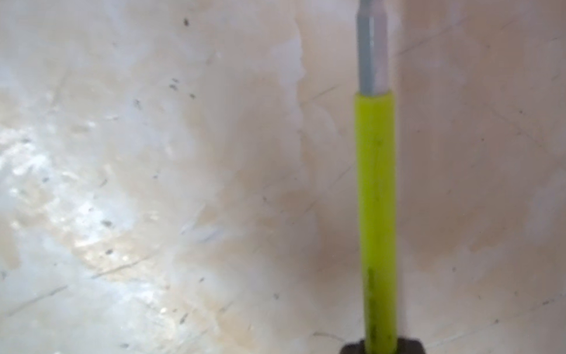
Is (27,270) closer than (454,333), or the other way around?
(27,270)

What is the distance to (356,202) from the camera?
107mm

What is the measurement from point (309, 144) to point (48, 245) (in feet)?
0.20

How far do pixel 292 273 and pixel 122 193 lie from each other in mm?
45

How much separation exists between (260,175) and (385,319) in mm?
44

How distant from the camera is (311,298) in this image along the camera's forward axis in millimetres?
115

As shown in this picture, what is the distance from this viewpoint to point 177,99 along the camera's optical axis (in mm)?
95

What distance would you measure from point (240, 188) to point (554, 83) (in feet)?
0.31

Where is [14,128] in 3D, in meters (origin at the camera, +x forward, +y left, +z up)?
(0.095, 0.053, 0.010)

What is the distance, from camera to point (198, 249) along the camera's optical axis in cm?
10.7

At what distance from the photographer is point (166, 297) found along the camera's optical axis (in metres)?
0.11

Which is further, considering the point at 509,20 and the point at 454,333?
the point at 454,333

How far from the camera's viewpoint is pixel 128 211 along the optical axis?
0.336 ft

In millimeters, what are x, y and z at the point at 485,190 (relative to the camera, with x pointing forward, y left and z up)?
(110, -62, -4)

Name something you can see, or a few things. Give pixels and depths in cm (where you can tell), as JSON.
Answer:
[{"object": "beige desktop", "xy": [56, 108], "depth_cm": 9.4}, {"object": "lime-green hex key", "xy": [377, 200]}]

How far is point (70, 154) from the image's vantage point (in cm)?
9.7

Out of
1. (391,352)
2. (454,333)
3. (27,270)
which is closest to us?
(391,352)

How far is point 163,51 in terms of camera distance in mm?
92
